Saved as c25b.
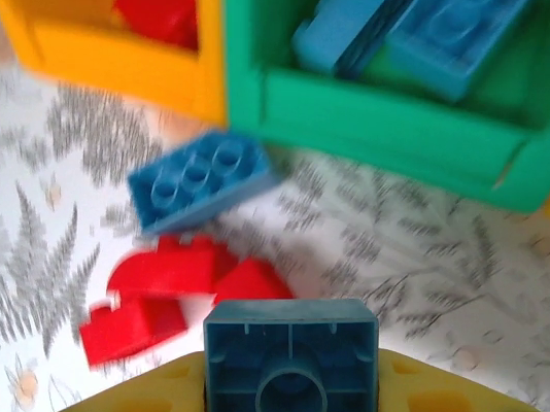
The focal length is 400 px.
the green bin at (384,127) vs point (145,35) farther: point (145,35)
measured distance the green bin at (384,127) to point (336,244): 6.0 centimetres
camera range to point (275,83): 15.0 centimetres
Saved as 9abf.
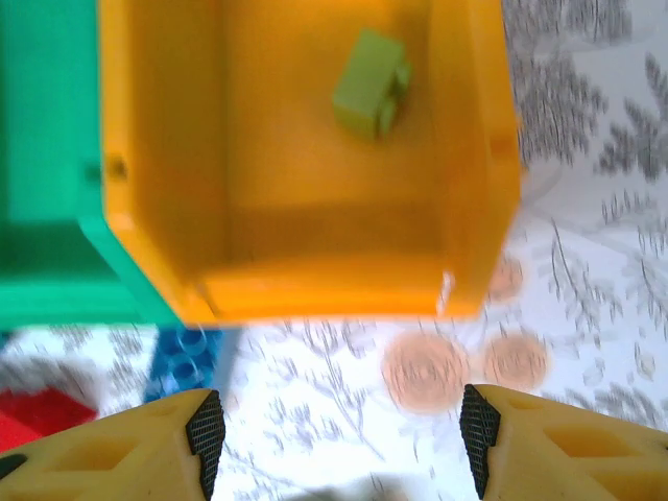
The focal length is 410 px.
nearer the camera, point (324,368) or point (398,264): point (398,264)
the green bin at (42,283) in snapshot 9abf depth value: 16.8 centimetres
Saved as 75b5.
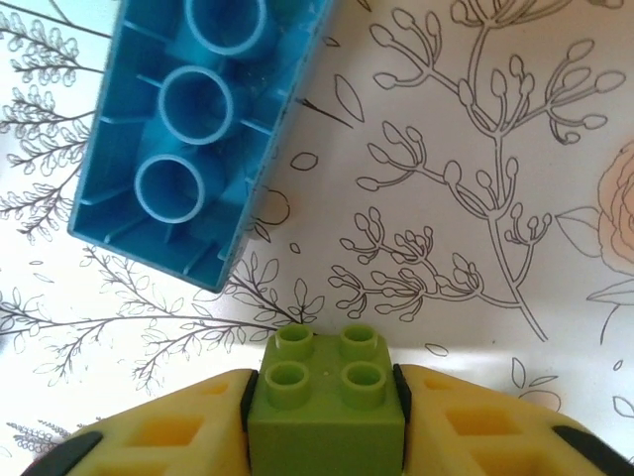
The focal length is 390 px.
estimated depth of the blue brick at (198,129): 7.2 centimetres
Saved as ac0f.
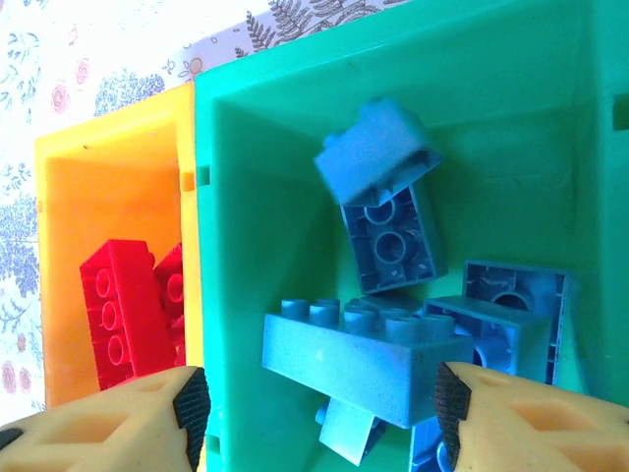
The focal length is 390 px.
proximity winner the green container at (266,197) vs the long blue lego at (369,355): the long blue lego
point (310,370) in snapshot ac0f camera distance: 11.7 centimetres
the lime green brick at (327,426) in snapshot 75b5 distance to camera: 7.5 centimetres
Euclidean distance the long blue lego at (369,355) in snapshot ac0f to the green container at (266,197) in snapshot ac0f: 7.1 centimetres
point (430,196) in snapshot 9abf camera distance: 18.7 centimetres
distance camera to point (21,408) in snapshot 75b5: 11.7 centimetres
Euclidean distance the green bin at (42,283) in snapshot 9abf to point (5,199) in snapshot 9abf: 7.9 centimetres
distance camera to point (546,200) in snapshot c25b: 13.1 centimetres
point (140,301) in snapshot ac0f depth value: 17.4 centimetres
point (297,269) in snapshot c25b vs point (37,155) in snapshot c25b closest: point (297,269) in snapshot c25b
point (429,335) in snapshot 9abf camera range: 19.1 centimetres
